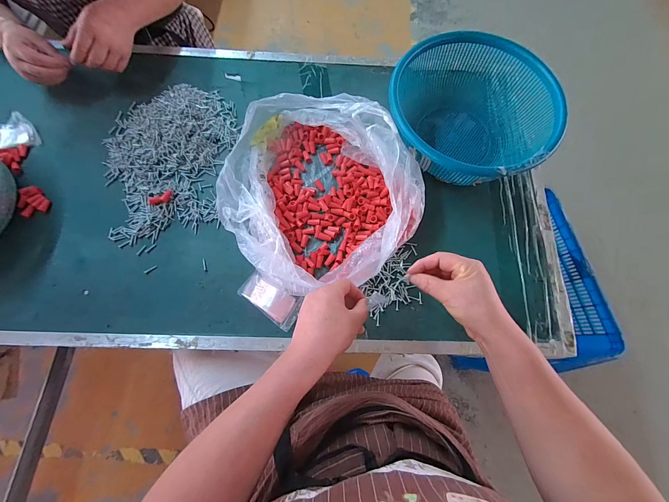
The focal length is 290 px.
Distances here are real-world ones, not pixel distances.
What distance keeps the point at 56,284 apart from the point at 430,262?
583 mm

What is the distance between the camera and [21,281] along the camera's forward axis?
465 millimetres

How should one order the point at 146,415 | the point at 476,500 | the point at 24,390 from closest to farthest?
the point at 476,500, the point at 24,390, the point at 146,415

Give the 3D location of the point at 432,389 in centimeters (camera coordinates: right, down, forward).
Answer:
(20.3, 28.6, 59.5)

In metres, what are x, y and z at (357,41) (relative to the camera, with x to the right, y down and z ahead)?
(0.138, -1.260, 1.734)

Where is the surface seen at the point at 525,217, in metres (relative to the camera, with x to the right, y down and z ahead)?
(0.355, -0.062, 0.535)

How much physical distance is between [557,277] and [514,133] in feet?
0.91

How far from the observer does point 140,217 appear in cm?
49.9

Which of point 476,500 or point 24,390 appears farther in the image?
point 24,390

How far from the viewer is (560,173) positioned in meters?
1.52

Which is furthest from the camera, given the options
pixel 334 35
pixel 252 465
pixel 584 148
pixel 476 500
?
pixel 334 35

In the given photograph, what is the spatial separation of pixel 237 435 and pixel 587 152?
1863 mm

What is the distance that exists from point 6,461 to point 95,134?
135.0 centimetres

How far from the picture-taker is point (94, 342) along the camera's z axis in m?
0.44

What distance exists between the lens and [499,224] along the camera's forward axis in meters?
0.53

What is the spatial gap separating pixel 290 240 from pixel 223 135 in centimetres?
25.7

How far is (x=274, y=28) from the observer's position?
65.45 inches

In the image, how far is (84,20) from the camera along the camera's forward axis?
0.49m

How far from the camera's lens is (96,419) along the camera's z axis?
1.04m

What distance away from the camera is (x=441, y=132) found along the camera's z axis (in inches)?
22.65

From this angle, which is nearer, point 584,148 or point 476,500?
point 476,500

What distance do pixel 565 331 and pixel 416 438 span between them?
32.9 centimetres

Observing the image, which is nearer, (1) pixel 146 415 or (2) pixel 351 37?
(1) pixel 146 415
